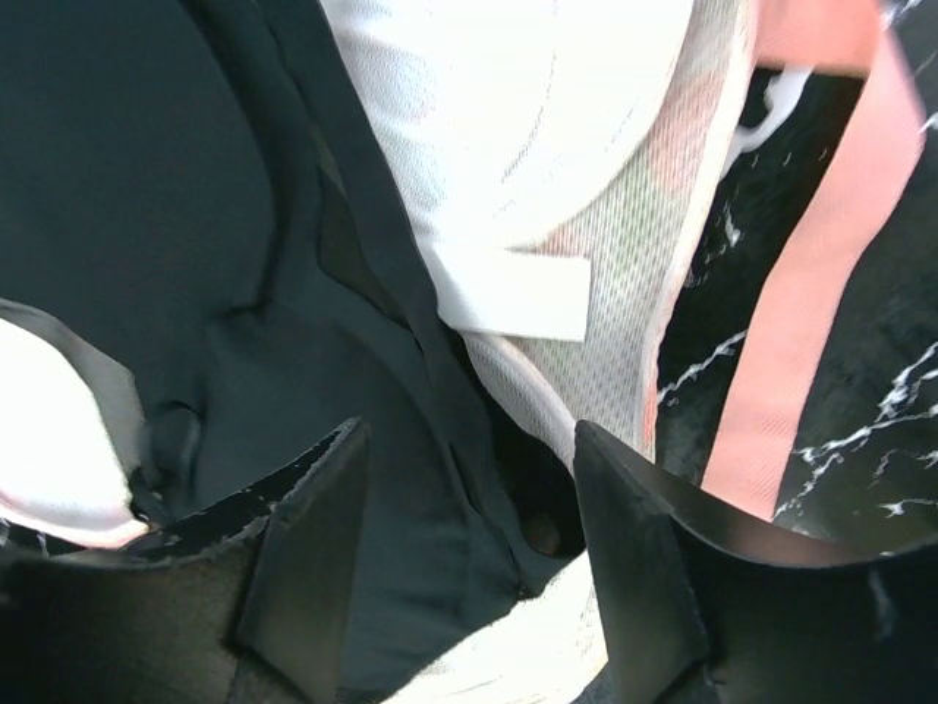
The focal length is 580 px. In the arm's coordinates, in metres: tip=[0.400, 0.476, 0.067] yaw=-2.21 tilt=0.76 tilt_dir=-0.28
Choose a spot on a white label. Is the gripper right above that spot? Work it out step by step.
White label: pixel (513, 295)
Going straight down, the gripper lands at: (492, 411)
Error right in the image ≈ 0.006 m
Error up in the image ≈ 0.034 m
Image right, in the arm's axes = (cos(yaw), sin(yaw)) = (cos(-2.21), sin(-2.21)) = (-0.597, -0.803)
Image up, in the arm's axes = (-sin(yaw), cos(yaw)) = (0.803, -0.597)
Move = error right · image right + error up · image up = 0.006 · (-0.597, -0.803) + 0.034 · (0.803, -0.597) = (0.024, -0.025) m
Goal = tip + move = (0.400, 0.476) + (0.024, -0.025) = (0.424, 0.451) m
Length of the move = √(0.024² + (-0.025)²) = 0.035 m
Lined up (within 0.02 m)? 0.035 ≥ 0.02, so no
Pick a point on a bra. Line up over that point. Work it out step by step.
Bra: pixel (499, 118)
Going straight down, the gripper lands at: (492, 411)
Error right in the image ≈ 0.000 m
Error up in the image ≈ 0.084 m
Image right, in the arm's axes = (cos(yaw), sin(yaw)) = (cos(-2.21), sin(-2.21)) = (-0.597, -0.803)
Image up, in the arm's axes = (-sin(yaw), cos(yaw)) = (0.803, -0.597)
Move = error right · image right + error up · image up = 0.000 · (-0.597, -0.803) + 0.084 · (0.803, -0.597) = (0.067, -0.050) m
Goal = tip + move = (0.400, 0.476) + (0.067, -0.050) = (0.467, 0.426) m
Length of the move = √(0.067² + (-0.050)²) = 0.084 m
Lined up before moving (within 0.02 m)? 0.084 ≥ 0.02, so no
